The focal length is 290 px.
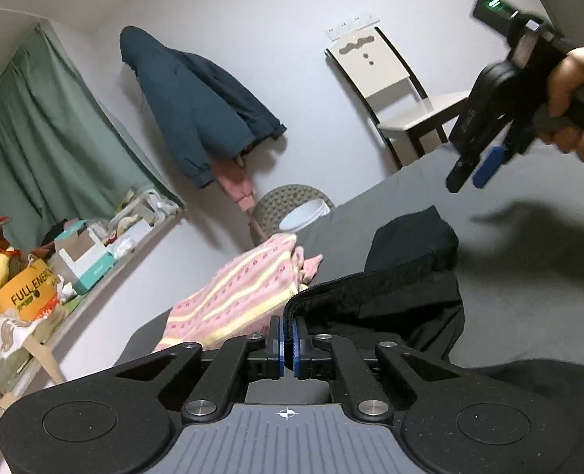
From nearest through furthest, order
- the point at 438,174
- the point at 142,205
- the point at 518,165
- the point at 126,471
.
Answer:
the point at 126,471
the point at 518,165
the point at 438,174
the point at 142,205

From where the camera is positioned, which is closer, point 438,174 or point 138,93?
point 438,174

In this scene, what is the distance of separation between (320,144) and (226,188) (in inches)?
23.87

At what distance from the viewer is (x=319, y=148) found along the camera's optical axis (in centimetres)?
157.3

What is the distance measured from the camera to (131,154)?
1.086m

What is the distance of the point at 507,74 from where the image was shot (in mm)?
131

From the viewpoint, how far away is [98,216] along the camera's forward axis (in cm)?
116.4

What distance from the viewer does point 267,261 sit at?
14.80 inches

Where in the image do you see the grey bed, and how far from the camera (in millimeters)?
(484, 326), 192 millimeters

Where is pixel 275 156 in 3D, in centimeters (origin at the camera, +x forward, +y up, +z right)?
(157.9, 44.4, -8.9)

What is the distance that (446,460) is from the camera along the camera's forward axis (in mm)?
38

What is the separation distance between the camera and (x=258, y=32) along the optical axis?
4.248 feet

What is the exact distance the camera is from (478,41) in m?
1.283

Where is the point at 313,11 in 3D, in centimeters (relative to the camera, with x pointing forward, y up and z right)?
(125.5, 123.9, 12.1)

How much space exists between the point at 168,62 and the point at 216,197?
0.789m

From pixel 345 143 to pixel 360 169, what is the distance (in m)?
0.176

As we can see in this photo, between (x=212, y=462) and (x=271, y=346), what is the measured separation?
0.063 meters

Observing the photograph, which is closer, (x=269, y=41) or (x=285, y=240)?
(x=285, y=240)
